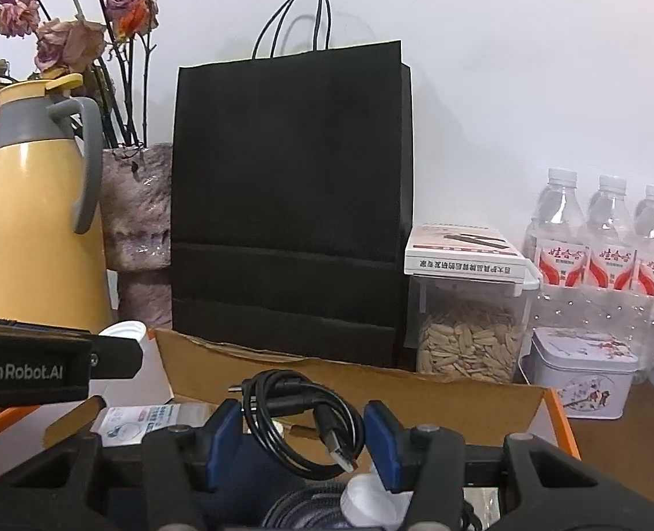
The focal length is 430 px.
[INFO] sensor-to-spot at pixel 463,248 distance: 0.325 meters
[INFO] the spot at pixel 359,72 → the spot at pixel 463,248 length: 0.178 meters
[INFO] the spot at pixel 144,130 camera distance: 0.421 meters
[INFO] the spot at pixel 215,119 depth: 0.415 meters
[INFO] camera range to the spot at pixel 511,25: 0.399 meters
